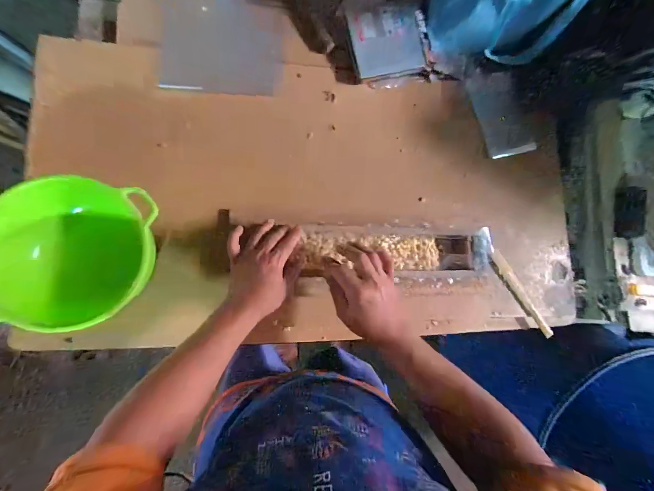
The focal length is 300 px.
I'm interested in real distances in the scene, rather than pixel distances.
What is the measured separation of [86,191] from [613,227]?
99.7cm

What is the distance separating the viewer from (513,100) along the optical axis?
0.64m

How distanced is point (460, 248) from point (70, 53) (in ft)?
2.54

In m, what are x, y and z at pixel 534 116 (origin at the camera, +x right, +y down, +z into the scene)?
(0.444, -0.275, 0.633)

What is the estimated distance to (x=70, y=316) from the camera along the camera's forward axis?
1.534 feet

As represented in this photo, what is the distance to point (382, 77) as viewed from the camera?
2.024ft

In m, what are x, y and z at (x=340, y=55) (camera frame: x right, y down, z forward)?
(0.028, -0.381, 0.598)

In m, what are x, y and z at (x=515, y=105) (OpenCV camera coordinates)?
(0.407, -0.302, 0.641)

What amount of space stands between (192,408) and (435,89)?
715 millimetres

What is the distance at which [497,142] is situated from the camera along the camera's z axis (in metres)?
0.66

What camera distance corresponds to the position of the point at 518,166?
2.107 ft

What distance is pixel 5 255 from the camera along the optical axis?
422 millimetres

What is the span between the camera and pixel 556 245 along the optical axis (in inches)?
24.76

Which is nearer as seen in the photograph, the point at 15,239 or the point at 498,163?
the point at 15,239

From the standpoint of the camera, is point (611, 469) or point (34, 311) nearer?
point (34, 311)

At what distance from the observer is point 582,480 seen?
0.29 m

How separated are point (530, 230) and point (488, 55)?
367 millimetres

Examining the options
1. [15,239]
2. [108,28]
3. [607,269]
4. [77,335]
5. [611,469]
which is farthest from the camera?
[611,469]

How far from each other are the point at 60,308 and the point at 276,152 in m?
0.47

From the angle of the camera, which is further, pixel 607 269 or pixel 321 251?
pixel 607 269

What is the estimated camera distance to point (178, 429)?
0.33m

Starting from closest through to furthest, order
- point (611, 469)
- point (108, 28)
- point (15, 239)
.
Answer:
point (15, 239)
point (108, 28)
point (611, 469)

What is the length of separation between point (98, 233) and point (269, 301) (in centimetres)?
30.1
